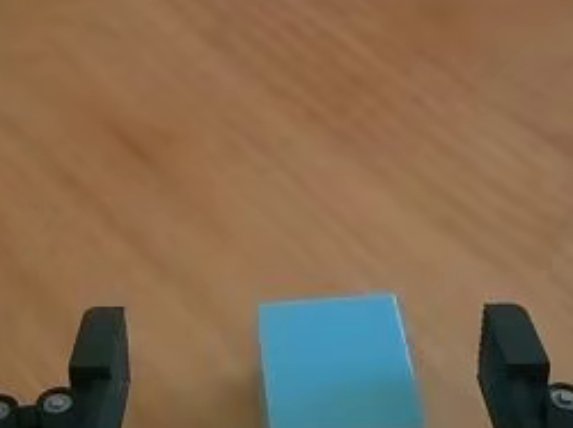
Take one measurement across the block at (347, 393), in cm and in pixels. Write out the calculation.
True span ~ 3.0 cm
Edge pixels: (265, 399), (419, 389)
Span in pixels = sqrt((419 - 265)**2 + (399 - 389)**2) = 154 px
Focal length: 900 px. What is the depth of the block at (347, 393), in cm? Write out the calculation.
Depth = focal length * true span / span in pixels = 900 * 3.0 / 154 = 17.5 cm
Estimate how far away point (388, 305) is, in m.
0.19
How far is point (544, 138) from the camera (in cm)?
26.2
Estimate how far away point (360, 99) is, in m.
0.27
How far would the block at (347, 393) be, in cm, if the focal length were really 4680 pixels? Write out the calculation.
Depth = focal length * true span / span in pixels = 4680 * 3.0 / 154 = 91.2 cm
